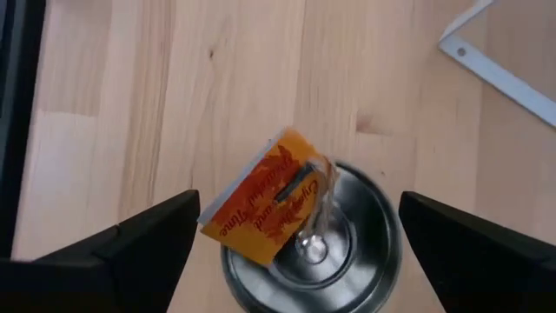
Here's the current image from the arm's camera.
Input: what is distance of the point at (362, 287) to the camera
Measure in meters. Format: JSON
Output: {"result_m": 0.194}
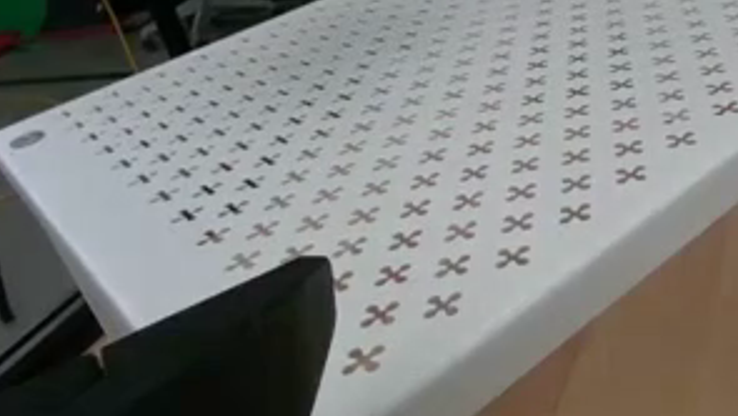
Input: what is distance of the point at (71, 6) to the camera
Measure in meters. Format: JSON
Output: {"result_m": 2.391}
